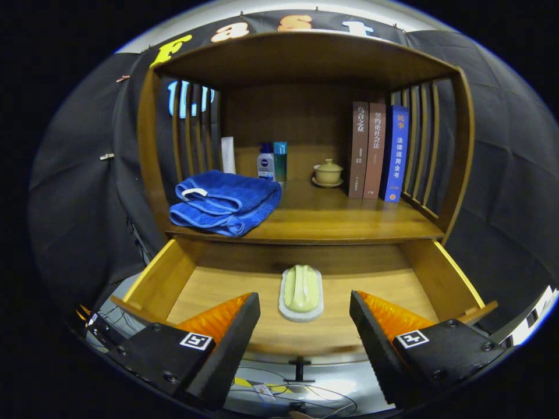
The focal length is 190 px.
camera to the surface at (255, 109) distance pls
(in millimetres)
Roughly 512 millimetres
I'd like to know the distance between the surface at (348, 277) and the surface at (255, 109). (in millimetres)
Roughly 580 millimetres
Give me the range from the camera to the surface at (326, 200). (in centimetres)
Roughly 43 centimetres
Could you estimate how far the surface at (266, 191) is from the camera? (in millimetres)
Roughly 367 millimetres
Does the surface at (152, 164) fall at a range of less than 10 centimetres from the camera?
No
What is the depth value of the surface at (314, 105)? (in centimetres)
Roughly 48 centimetres
